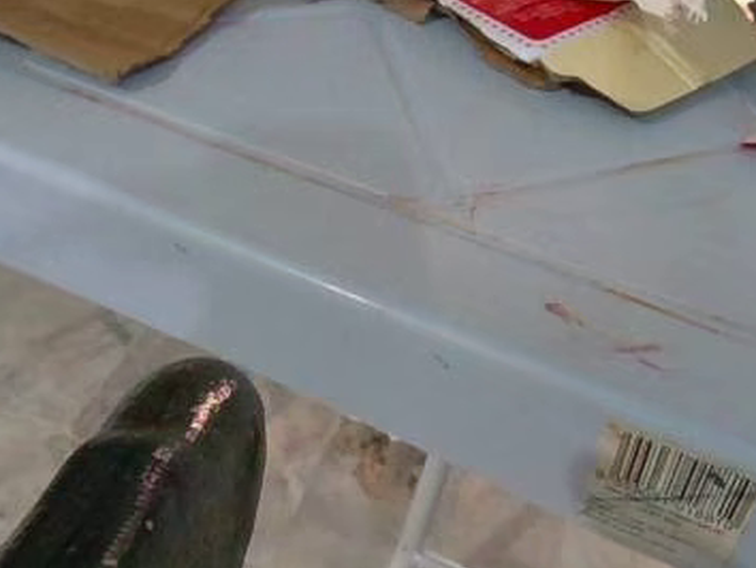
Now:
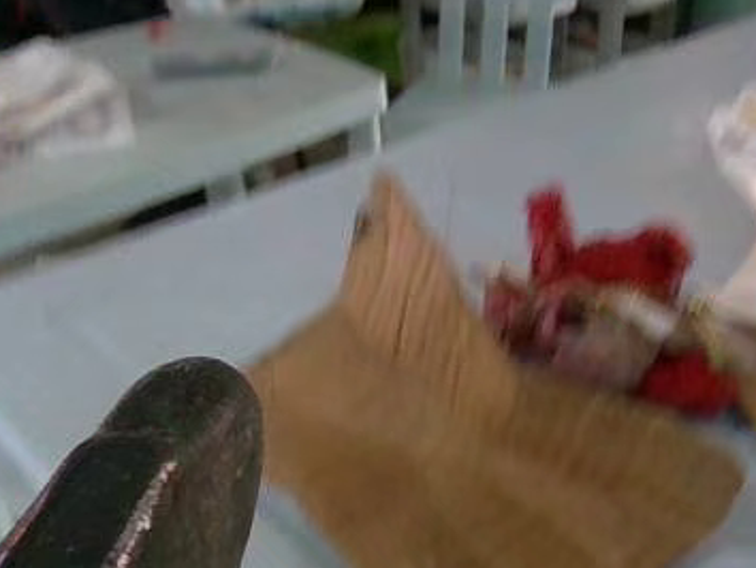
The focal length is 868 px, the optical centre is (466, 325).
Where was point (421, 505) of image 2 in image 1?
[49, 1]
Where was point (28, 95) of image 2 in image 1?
out of view
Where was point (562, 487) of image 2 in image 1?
out of view
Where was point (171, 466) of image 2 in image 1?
on the gripper
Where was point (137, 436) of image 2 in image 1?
on the gripper
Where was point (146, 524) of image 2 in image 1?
on the gripper
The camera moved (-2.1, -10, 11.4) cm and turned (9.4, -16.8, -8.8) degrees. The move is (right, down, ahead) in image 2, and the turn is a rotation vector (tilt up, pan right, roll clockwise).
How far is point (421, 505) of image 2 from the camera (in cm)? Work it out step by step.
In image 1: (49, 1)
Lens distortion: small
Without the rotation = (49, 1) rotated by (-9.4, 16.8, 8.8) degrees = (378, 141)
Disparity in y = 141 - 505 = -364 px
Pixels from centre = 141 - 325 = -184 px
Depth = (focal length · move down - pixels from centre · move ahead) / disparity = (868 · (-10) - (-184) · 11.4) / (-364) = (-8680 - (-2097.6)) / (-364) = -6582.4 / (-364) = 18.1 cm
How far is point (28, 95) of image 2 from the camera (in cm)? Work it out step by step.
In image 1: out of view, so can't triangulate
Depth by eye ≈ 107.9 cm
